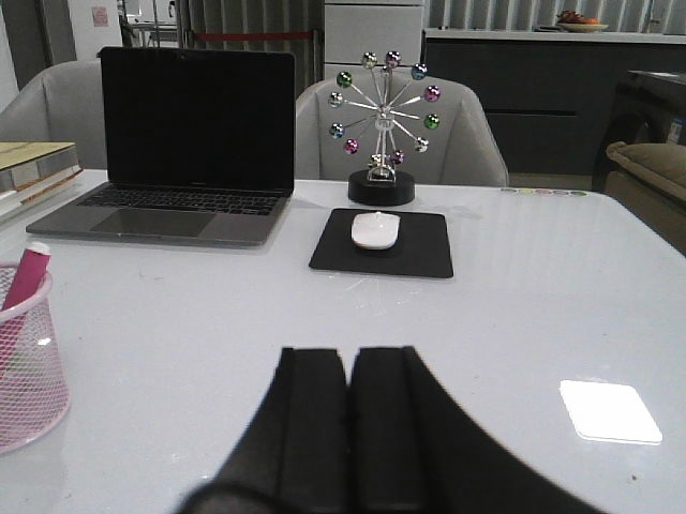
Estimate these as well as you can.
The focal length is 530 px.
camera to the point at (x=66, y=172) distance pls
82.1 cm
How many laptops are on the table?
One
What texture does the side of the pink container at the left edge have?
A mesh of small holes
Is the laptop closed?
No
